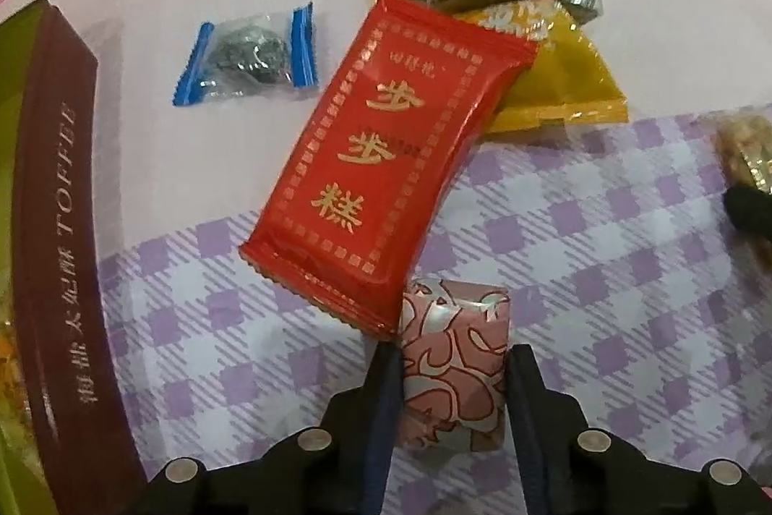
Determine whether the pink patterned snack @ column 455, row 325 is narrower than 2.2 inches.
yes

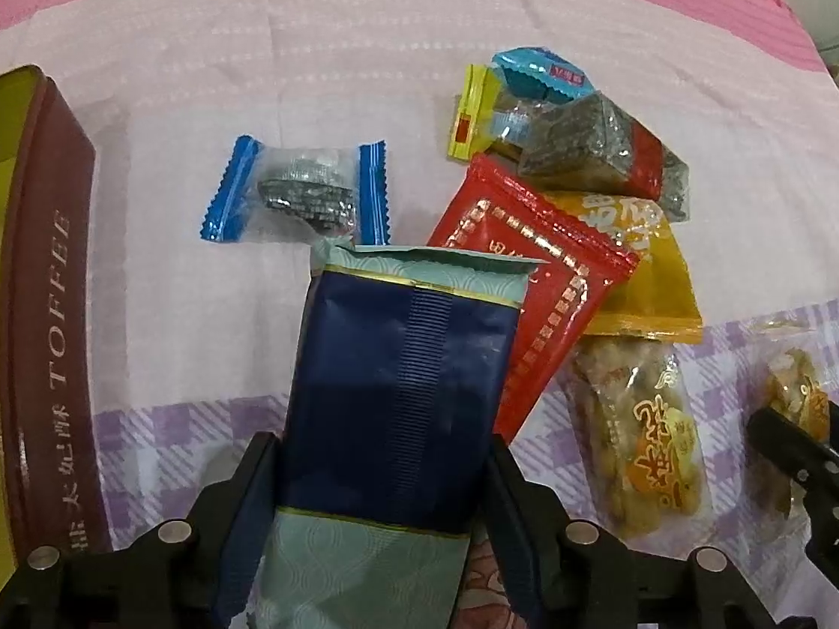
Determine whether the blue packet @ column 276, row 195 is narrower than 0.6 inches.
no

